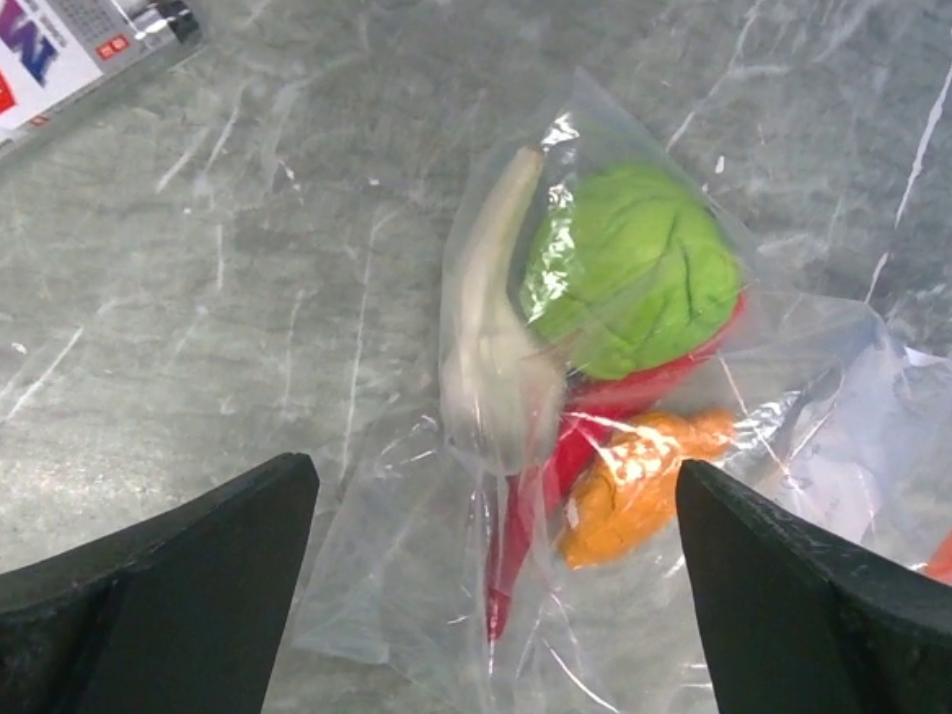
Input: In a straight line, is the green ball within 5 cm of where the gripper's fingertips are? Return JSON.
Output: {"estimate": false}
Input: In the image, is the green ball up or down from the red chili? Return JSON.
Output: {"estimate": "up"}
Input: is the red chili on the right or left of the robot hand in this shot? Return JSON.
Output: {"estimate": "right"}
